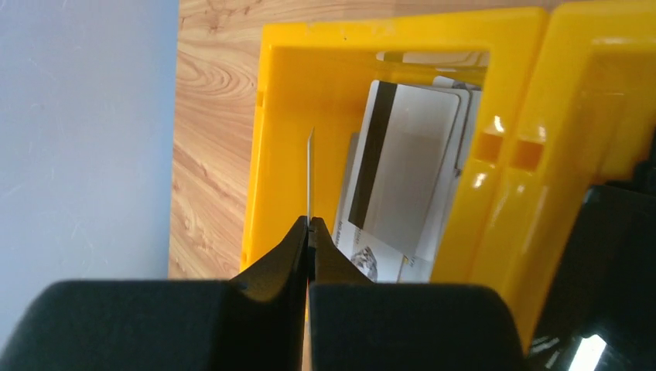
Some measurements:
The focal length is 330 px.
[INFO] larger camera distance the point at (x=488, y=96) or the point at (x=251, y=16): point at (x=251, y=16)
[INFO] camera range to the point at (x=419, y=138) (mm): 167
[INFO] the point at (x=350, y=238)/the point at (x=606, y=264) farther from lens: point at (x=350, y=238)
[INFO] the point at (x=507, y=175) depth from viewpoint (mm): 84
[INFO] distance camera to the point at (x=55, y=216) (mm): 440
[INFO] est. distance the point at (x=55, y=216) to the point at (x=606, y=264) (mm): 563
